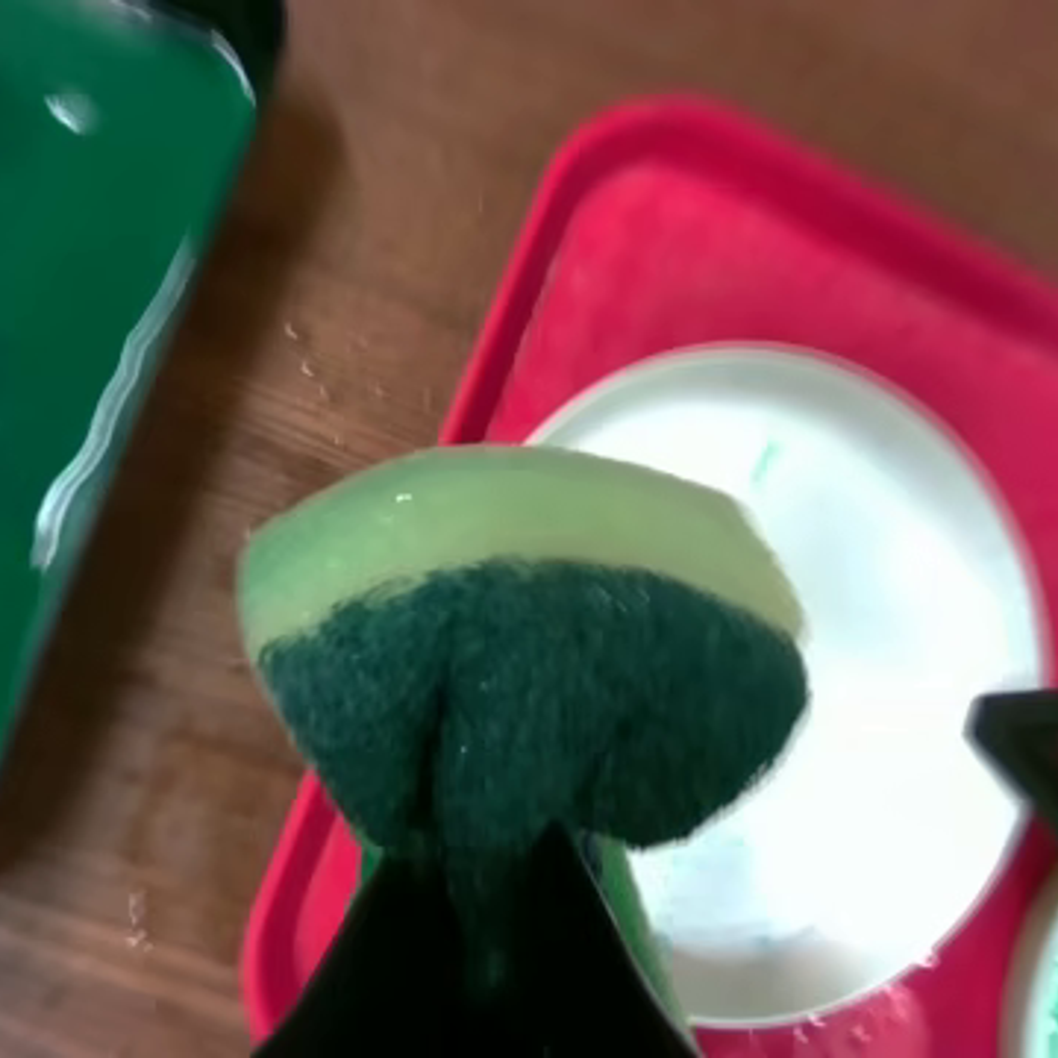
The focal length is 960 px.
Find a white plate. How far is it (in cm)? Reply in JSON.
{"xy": [809, 897], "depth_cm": 28.1}
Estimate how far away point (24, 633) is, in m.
0.238
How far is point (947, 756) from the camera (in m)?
0.294
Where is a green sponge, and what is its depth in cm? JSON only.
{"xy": [521, 612], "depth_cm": 7.7}
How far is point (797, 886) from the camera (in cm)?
28.1
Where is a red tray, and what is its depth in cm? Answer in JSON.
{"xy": [709, 236], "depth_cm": 29.1}
